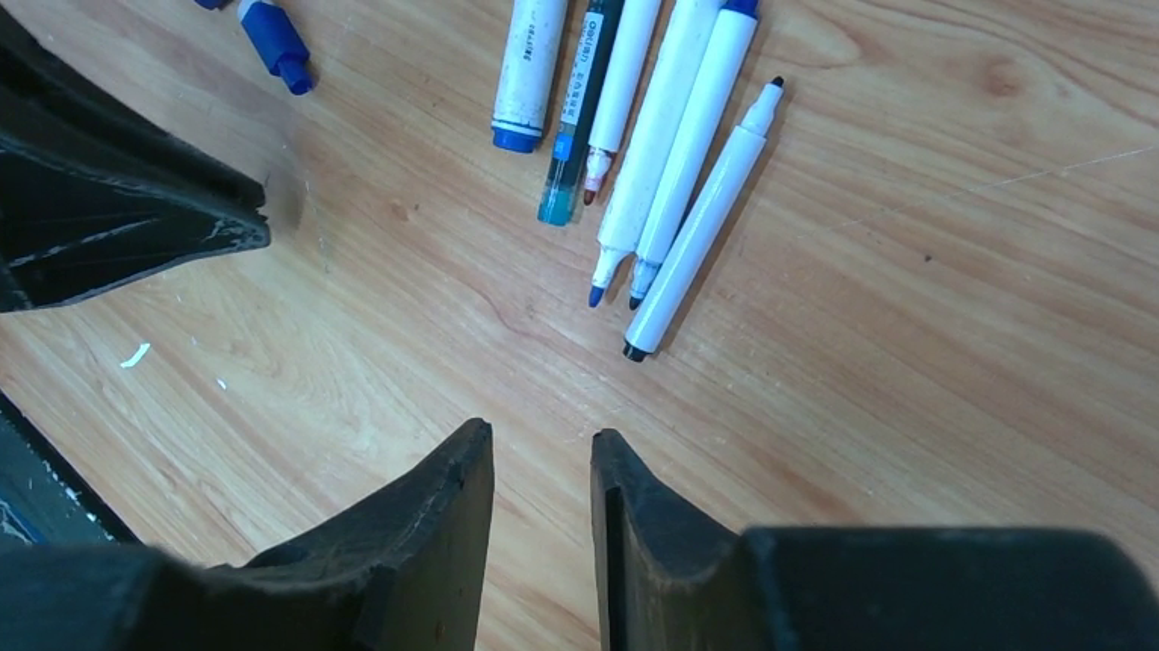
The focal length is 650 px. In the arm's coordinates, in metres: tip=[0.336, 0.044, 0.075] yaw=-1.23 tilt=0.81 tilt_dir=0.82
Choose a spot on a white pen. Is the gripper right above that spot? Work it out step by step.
White pen: at (748, 140)
Going straight down, the gripper lands at: (635, 384)
Error right in the picture ≈ 0.034 m
Error up in the picture ≈ 0.070 m
Picture right, in the arm's axes = (cos(yaw), sin(yaw)) = (cos(-1.23), sin(-1.23)) = (0.334, -0.942)
Picture up, in the arm's axes = (-sin(yaw), cos(yaw)) = (0.942, 0.334)
Move = error right × picture right + error up × picture up = 0.034 × (0.334, -0.942) + 0.070 × (0.942, 0.334) = (0.077, -0.009) m
Target = tip + move = (0.336, 0.044) + (0.077, -0.009) = (0.413, 0.035) m
Length of the move = √(0.077² + (-0.009)²) = 0.078 m
Lined up (within 0.02 m)? 0.078 ≥ 0.02, so no
